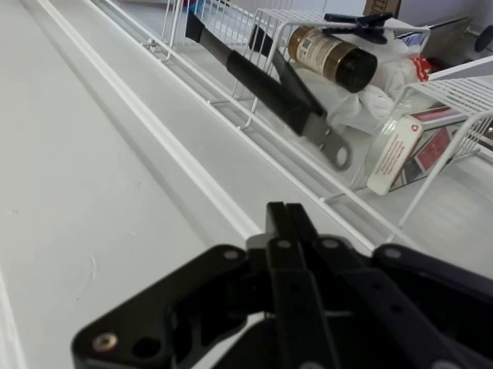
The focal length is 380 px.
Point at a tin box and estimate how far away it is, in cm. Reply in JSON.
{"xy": [401, 153], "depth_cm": 28.2}
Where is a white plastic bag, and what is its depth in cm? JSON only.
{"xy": [355, 97], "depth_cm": 42.7}
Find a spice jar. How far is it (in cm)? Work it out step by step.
Pixel: (323, 54)
Endpoints: (290, 37), (372, 78)
Apparent size = sqrt((372 - 290)^2 + (78 - 37)^2) = 92 px
Actual size: about 10.8 cm
Depth = focal length * actual size / apparent size = 380 * 10.8 / 92 = 44.6 cm
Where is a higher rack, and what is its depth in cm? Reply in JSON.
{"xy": [477, 92], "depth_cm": 31.3}
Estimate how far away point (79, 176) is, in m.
0.319
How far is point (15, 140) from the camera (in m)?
0.342
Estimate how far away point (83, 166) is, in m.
0.330
